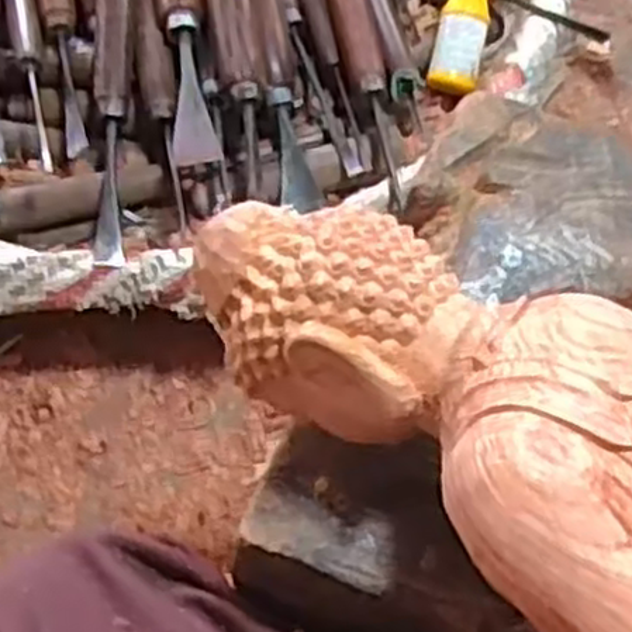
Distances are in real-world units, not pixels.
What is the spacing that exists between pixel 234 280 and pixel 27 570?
0.15 m

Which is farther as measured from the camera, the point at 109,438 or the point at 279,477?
the point at 109,438

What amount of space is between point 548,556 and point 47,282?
0.979ft

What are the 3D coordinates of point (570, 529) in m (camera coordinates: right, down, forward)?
(0.063, 0.053, 0.250)

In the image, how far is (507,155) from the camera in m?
0.40

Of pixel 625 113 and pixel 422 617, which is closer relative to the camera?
pixel 422 617

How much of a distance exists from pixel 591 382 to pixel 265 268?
103mm

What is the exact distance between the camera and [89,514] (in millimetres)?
500

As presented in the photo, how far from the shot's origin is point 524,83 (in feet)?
1.72

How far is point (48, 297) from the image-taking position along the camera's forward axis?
47.8 cm

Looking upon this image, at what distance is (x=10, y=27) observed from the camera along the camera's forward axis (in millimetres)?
513

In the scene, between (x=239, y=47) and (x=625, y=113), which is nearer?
(x=239, y=47)

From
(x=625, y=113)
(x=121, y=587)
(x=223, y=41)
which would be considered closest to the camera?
(x=121, y=587)

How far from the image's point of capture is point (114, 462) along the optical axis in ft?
1.67

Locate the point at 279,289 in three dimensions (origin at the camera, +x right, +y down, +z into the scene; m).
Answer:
(-0.011, -0.008, 0.308)

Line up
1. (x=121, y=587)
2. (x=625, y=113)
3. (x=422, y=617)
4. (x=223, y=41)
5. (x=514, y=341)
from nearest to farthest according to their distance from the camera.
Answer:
(x=514, y=341) < (x=422, y=617) < (x=121, y=587) < (x=223, y=41) < (x=625, y=113)

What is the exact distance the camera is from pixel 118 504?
19.76 inches

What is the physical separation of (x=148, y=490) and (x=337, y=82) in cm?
23.0

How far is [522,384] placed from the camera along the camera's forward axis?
275mm

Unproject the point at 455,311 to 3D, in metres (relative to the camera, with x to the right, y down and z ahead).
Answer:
(0.042, -0.001, 0.310)

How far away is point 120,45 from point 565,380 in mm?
319

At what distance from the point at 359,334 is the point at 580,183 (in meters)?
0.14

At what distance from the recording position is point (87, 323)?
53.4cm
